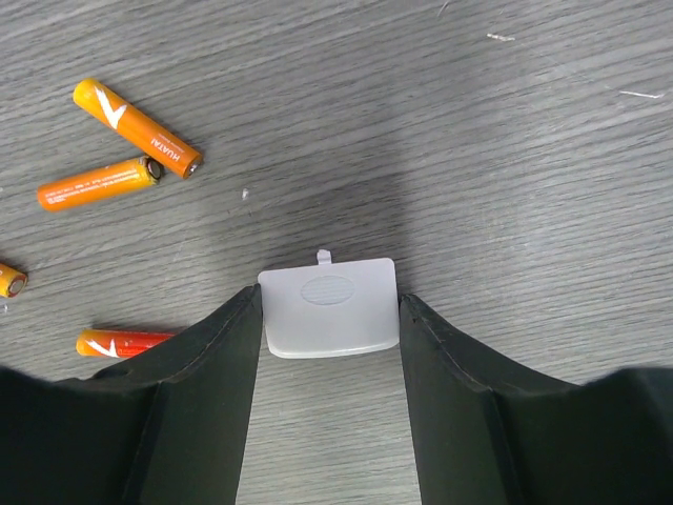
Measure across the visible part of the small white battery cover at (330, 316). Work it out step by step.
Actual size ≈ 3.8 cm
Edges: (324, 251), (334, 356)
Apparent size = sqrt((334 - 324)^2 + (356 - 251)^2) = 105 px
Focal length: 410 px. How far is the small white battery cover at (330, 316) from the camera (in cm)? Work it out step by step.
Distance = focal length * actual size / apparent size = 410 * 3.8 / 105 = 14.8 cm
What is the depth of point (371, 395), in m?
0.164
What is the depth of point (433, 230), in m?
0.143
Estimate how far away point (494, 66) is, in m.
0.126
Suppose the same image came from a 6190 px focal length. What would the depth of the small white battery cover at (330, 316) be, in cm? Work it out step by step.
Distance = focal length * actual size / apparent size = 6190 * 3.8 / 105 = 224.0 cm
